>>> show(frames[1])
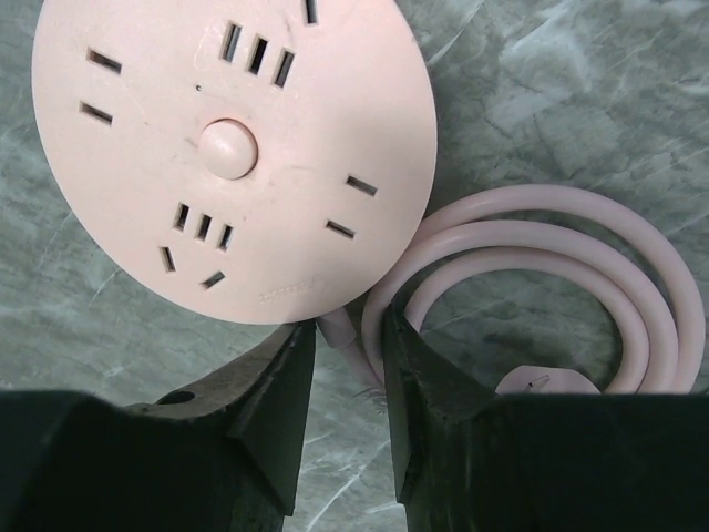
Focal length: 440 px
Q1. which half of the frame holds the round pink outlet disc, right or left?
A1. left

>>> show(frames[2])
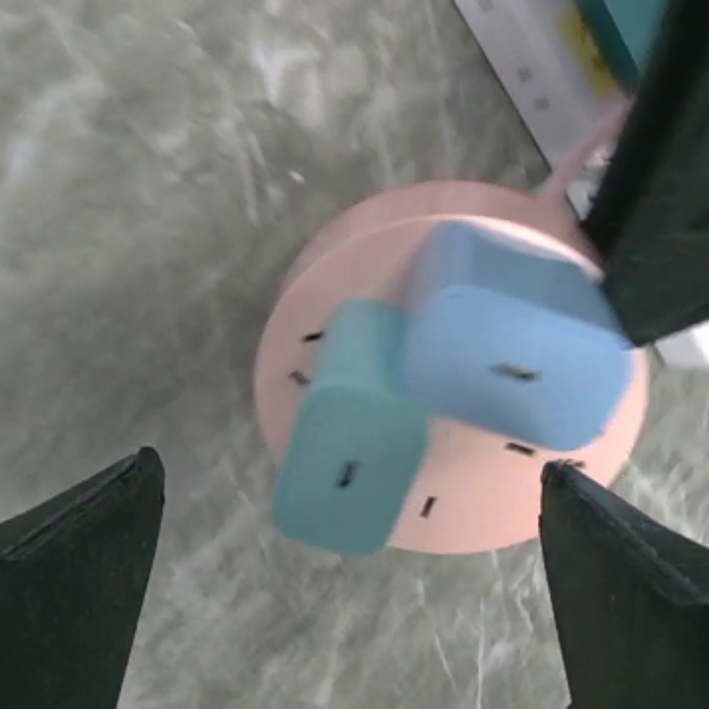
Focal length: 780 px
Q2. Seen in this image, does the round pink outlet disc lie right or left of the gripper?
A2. right

